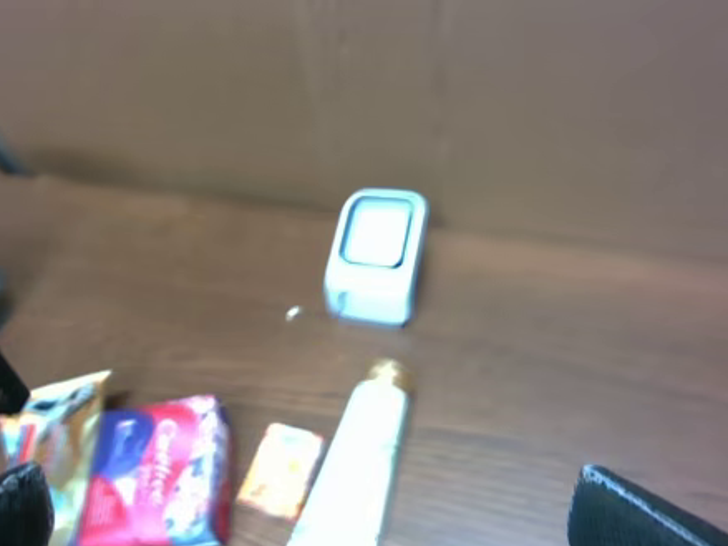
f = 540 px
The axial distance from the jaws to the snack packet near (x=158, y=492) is 267 mm.
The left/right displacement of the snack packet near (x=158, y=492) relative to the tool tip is 126 mm to the left.
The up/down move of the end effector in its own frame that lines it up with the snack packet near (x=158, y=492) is 264 mm down.
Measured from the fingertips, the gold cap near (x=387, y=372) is 415 mm away.
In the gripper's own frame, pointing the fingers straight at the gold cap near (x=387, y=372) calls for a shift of 72 mm to the right and 202 mm down.
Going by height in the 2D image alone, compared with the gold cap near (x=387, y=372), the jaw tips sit lower.
